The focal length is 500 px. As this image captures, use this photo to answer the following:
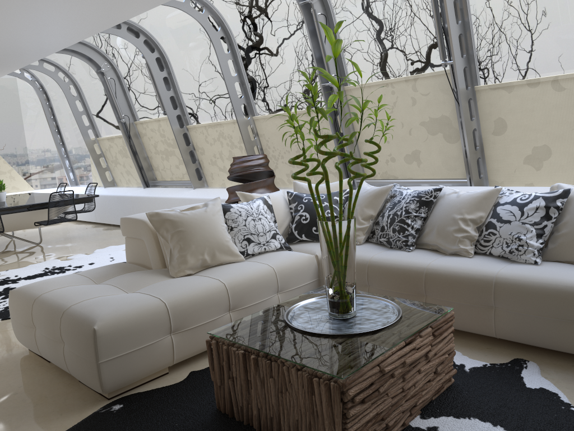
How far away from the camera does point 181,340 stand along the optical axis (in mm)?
3025

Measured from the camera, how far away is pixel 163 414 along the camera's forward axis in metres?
2.57

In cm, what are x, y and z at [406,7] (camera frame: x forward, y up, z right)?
(481, 201, 115)

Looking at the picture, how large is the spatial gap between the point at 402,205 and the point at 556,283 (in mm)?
1285

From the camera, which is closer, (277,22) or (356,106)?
(356,106)

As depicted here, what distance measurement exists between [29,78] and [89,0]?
631 cm

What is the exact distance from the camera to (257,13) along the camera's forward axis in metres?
5.96

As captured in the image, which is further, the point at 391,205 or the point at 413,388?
the point at 391,205

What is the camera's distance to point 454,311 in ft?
10.5

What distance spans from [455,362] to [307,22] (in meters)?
3.83

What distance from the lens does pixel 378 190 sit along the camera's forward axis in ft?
13.3

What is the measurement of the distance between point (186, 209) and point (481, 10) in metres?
3.10

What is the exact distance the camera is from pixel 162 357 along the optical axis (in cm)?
294

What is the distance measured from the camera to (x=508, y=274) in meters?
2.99

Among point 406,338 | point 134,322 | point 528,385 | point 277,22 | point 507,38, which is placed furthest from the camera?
point 277,22

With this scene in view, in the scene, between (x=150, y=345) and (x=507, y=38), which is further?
(x=507, y=38)

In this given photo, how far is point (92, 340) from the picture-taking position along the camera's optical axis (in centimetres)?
265

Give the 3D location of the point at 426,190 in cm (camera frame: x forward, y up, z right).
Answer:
(378, 19, 106)

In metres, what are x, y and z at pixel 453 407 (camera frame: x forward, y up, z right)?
(2.42, -0.94, 0.81)

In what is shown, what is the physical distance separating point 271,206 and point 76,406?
217 cm

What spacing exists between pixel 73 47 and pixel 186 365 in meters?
6.66

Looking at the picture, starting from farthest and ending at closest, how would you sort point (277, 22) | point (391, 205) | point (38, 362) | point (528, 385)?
1. point (277, 22)
2. point (391, 205)
3. point (38, 362)
4. point (528, 385)

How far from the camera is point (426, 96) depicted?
500 centimetres
